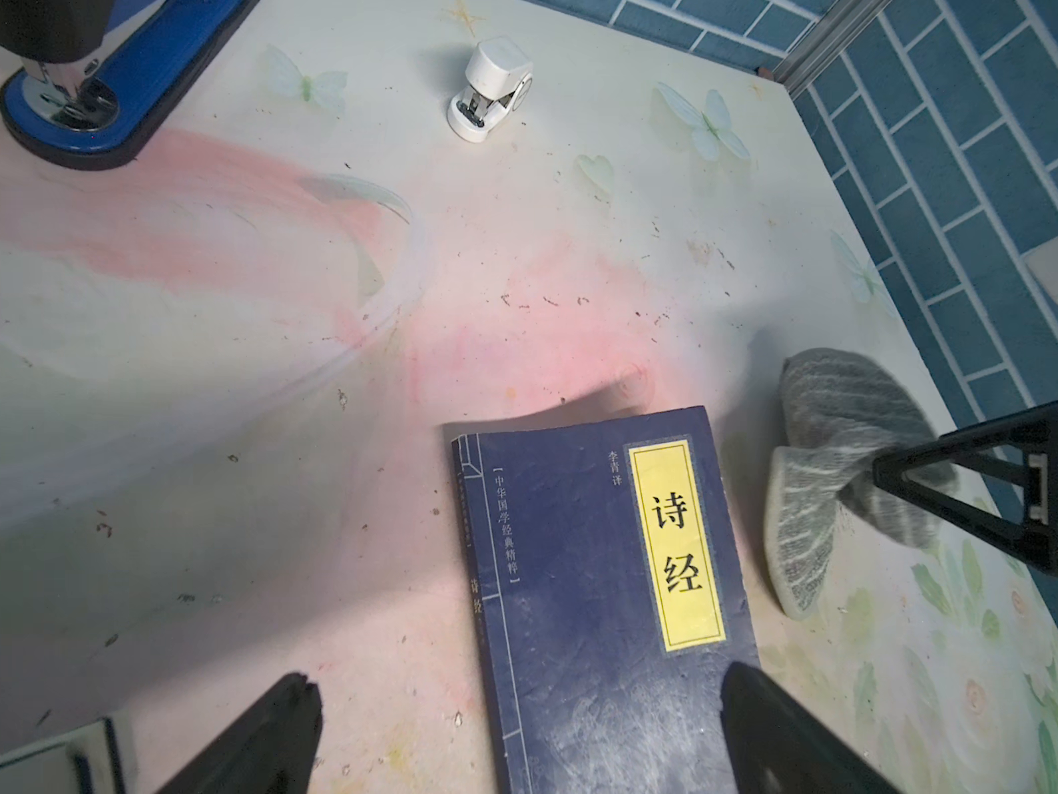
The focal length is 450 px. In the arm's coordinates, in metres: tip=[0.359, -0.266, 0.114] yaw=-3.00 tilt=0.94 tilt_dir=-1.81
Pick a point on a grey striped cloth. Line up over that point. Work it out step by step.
Grey striped cloth: pixel (851, 415)
Where the gripper would land: (405, 647)
Gap right in the picture ≈ 0.246 m
Gap up in the picture ≈ 0.115 m
Picture right, in the arm's axes = (cos(yaw), sin(yaw)) = (cos(-3.00), sin(-3.00)) = (-0.990, -0.141)
Picture up, in the arm's axes = (-sin(yaw), cos(yaw)) = (0.141, -0.990)
Move = gap right * picture right + gap up * picture up = 0.246 * (-0.990, -0.141) + 0.115 * (0.141, -0.990) = (-0.227, -0.149) m
Target = tip + move = (0.359, -0.266) + (-0.227, -0.149) = (0.132, -0.415) m
Distance to move = sqrt((-0.227)^2 + (-0.149)^2) = 0.272 m
Lined up already (within 0.02 m)? 0.272 >= 0.02, so no
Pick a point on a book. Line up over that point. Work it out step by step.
Book: pixel (598, 534)
Where the gripper would land: (405, 647)
Gap right in the picture ≈ 0.079 m
Gap up in the picture ≈ 0.043 m
Picture right, in the arm's axes = (cos(yaw), sin(yaw)) = (cos(-3.00), sin(-3.00)) = (-0.990, -0.141)
Picture up, in the arm's axes = (-sin(yaw), cos(yaw)) = (0.141, -0.990)
Move = gap right * picture right + gap up * picture up = 0.079 * (-0.990, -0.141) + 0.043 * (0.141, -0.990) = (-0.072, -0.054) m
Target = tip + move = (0.359, -0.266) + (-0.072, -0.054) = (0.287, -0.320) m
Distance to move = sqrt((-0.072)^2 + (-0.054)^2) = 0.090 m
Lined up already (within 0.02 m)? 0.090 >= 0.02, so no
